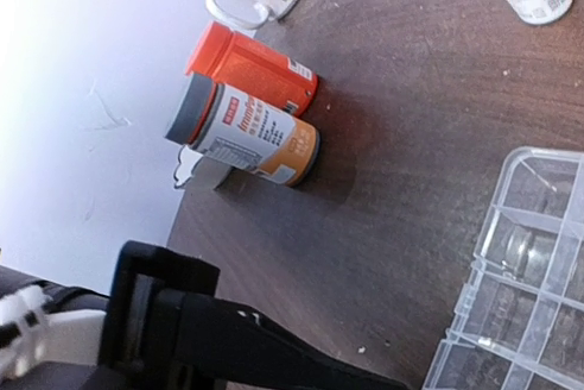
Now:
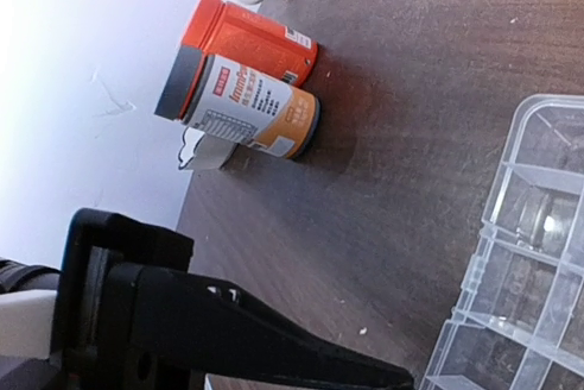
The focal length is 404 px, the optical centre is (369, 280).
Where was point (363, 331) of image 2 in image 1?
[362, 349]
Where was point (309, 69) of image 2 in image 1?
[309, 100]
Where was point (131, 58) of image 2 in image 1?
[128, 74]
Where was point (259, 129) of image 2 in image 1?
[263, 157]
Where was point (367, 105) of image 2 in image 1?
[366, 140]
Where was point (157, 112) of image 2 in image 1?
[167, 136]
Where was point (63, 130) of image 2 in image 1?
[58, 141]
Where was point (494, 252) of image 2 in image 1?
[483, 282]
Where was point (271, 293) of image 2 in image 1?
[269, 312]
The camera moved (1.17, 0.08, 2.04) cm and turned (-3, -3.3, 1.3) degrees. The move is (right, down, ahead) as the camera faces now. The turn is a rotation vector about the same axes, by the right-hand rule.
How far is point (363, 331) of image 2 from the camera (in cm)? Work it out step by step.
Match in image 1: (362, 349)
Lens distortion: small
With the camera's turn undone = (362, 349) rotated by (3, 3.3, -1.3) degrees = (387, 327)
Disparity in x = 387 - 363 = 24 px
Pixels from centre = 387 - 369 = 18 px
Depth = (focal length * move right - pixels from centre * move ahead) / disparity = (404 * 1.17 - 18 * 2.04) / 24 = (472.68 - 36.72) / 24 = 435.96 / 24 = 18.2 cm
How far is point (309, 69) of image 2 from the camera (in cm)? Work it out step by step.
Match in image 1: (309, 100)
Lens distortion: too large to triangulate
Estimated depth: about 29.4 cm
